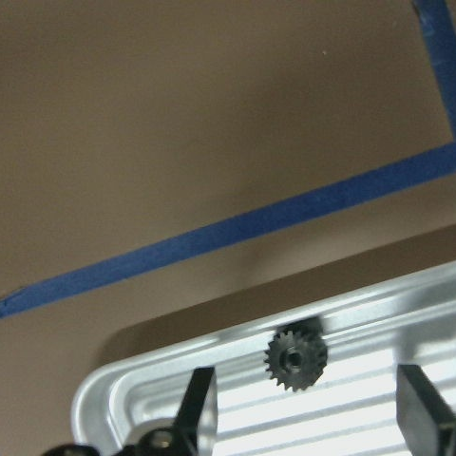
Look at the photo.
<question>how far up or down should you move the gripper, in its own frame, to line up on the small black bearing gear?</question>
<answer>up: 1.4 cm</answer>
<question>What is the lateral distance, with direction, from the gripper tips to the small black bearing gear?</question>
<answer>left: 0.3 cm</answer>
